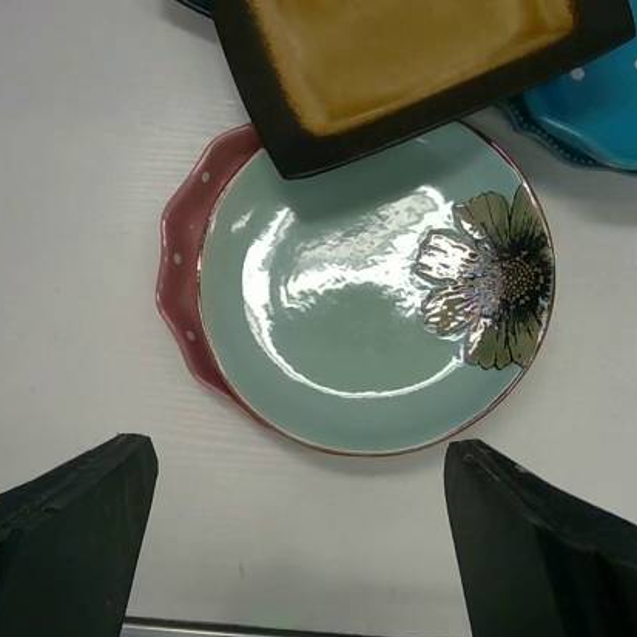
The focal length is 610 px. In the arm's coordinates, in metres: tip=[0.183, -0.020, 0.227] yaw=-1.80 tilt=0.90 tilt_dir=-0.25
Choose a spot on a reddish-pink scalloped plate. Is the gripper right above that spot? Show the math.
Reddish-pink scalloped plate: pixel (179, 278)
Going straight down, the gripper lands at: (306, 419)
Gap right in the picture ≈ -0.073 m
Gap up in the picture ≈ 0.079 m
Picture right, in the arm's axes = (cos(yaw), sin(yaw)) = (cos(-1.80), sin(-1.80)) = (-0.227, -0.974)
Picture up, in the arm's axes = (-sin(yaw), cos(yaw)) = (0.974, -0.227)
Move = gap right × picture right + gap up × picture up = -0.073 × (-0.227, -0.974) + 0.079 × (0.974, -0.227) = (0.094, 0.053) m
New position = tip + move = (0.183, -0.020) + (0.094, 0.053) = (0.277, 0.033) m
Distance to move = √(0.094² + 0.053²) = 0.108 m
Lined up (within 0.02 m)? 0.108 ≥ 0.02, so no
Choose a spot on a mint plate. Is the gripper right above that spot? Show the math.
Mint plate: pixel (358, 293)
Going straight down, the gripper lands at: (306, 419)
Gap right in the picture ≈ 0.030 m
Gap up in the picture ≈ 0.071 m
Picture right, in the arm's axes = (cos(yaw), sin(yaw)) = (cos(-1.80), sin(-1.80)) = (-0.227, -0.974)
Picture up, in the arm's axes = (-sin(yaw), cos(yaw)) = (0.974, -0.227)
Move = gap right × picture right + gap up × picture up = 0.030 × (-0.227, -0.974) + 0.071 × (0.974, -0.227) = (0.062, -0.045) m
New position = tip + move = (0.183, -0.020) + (0.062, -0.045) = (0.245, -0.065) m
Distance to move = √(0.062² + (-0.045)²) = 0.077 m
Lined up (within 0.02 m)? 0.077 ≥ 0.02, so no
